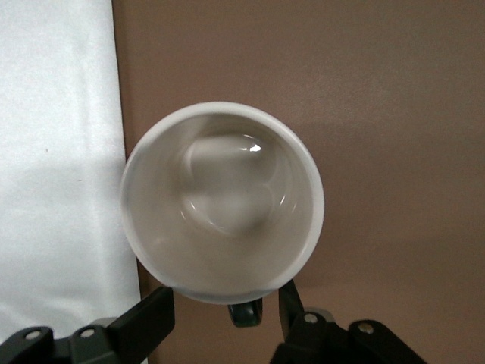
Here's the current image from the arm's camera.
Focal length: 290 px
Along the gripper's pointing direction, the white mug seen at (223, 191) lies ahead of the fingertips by 1.9 in.
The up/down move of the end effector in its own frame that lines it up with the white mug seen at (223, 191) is 1.9 in up.
